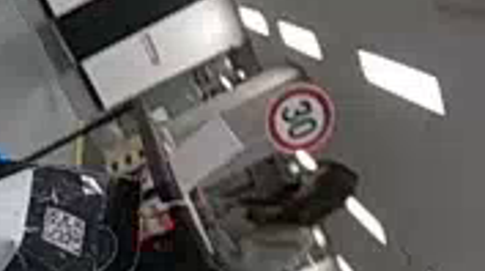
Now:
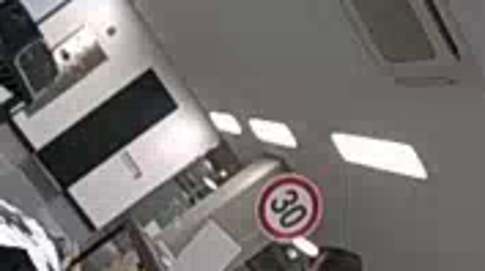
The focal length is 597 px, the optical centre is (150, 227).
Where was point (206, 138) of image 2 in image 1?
[232, 32]
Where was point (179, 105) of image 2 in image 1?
out of view
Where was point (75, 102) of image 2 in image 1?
out of view
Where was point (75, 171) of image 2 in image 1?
[92, 45]
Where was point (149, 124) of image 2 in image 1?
[176, 8]
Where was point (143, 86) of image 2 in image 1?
out of view
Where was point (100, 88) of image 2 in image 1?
out of view
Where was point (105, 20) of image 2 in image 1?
out of view
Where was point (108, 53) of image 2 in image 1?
out of view
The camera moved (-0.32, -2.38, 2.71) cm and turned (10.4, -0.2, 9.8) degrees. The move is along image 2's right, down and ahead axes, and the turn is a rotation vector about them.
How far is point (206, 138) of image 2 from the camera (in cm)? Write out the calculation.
Same point in image 1: (232, 32)
Lens distortion: small
With the camera's turn undone = (232, 32) rotated by (-10.4, 0.2, -9.8) degrees = (207, 135)
Parallax in y = 135 - 138 = -3 px, too small to triangulate
Depth: about 735.1 cm
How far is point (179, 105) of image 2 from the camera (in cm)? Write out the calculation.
Same point in image 1: out of view, so can't triangulate
Depth: about 720.7 cm
